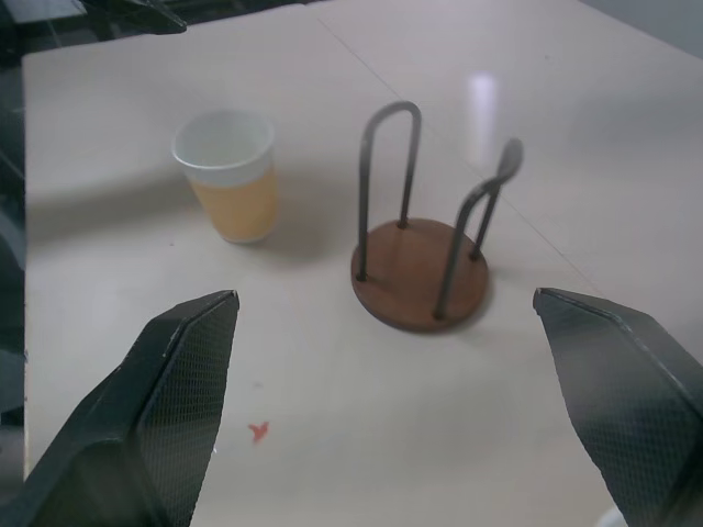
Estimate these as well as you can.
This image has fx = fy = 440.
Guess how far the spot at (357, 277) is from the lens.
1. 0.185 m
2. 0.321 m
2
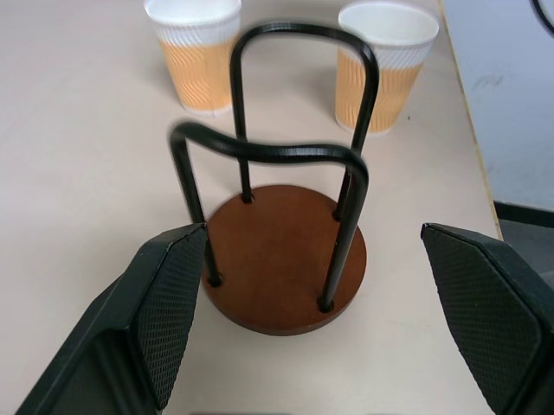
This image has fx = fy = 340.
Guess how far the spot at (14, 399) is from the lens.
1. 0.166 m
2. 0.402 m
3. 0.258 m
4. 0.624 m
1
